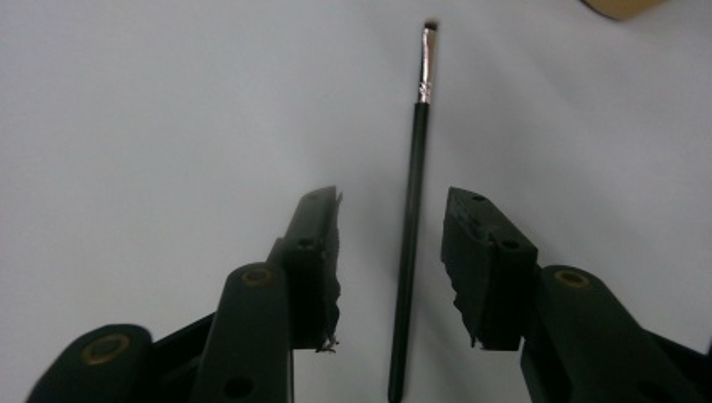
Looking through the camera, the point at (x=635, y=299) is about 13.6 centimetres away.
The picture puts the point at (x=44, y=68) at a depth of 15.8 centimetres.
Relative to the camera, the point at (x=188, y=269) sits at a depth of 14.8 centimetres.
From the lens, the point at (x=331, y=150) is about 14.7 centimetres away.
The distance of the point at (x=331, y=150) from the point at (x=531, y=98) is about 8.1 centimetres.
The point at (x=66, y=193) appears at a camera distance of 15.4 centimetres.
